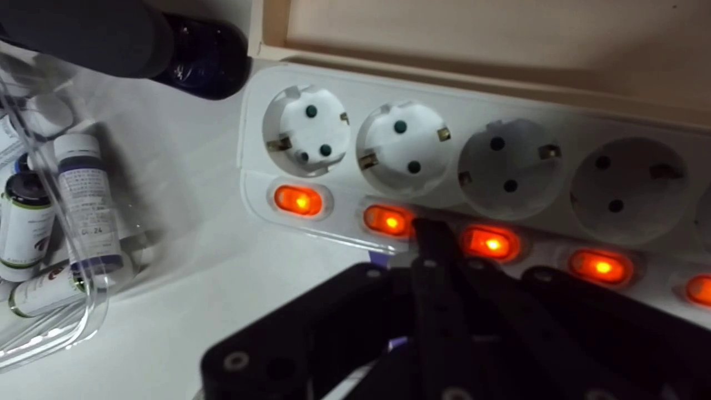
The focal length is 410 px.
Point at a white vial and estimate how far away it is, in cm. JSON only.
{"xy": [82, 171], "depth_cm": 22.3}
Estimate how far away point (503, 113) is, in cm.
15.5
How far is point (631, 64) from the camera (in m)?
0.172
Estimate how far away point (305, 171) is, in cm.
18.4
